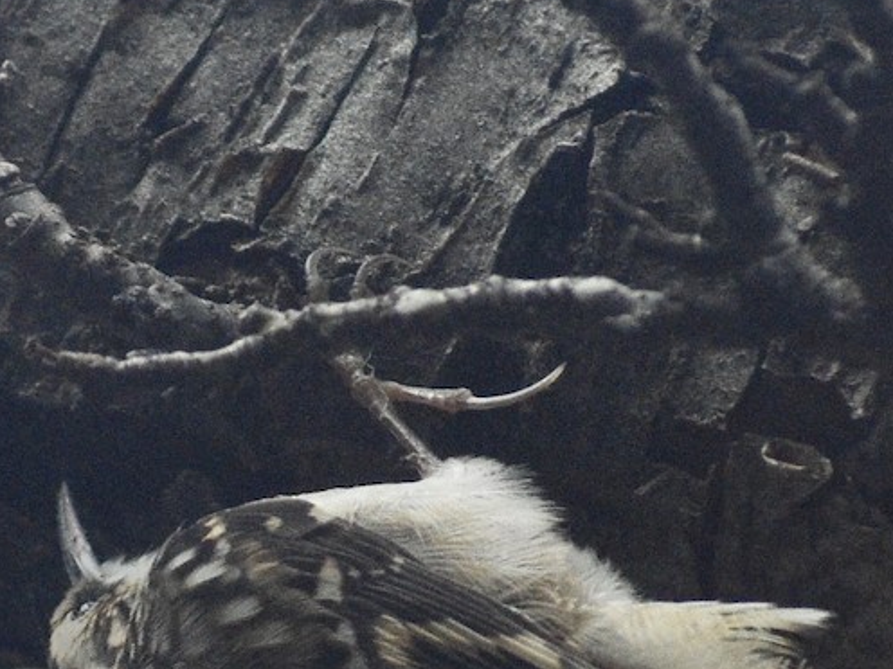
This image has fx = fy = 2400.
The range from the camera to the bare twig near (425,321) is 21.0 centimeters.
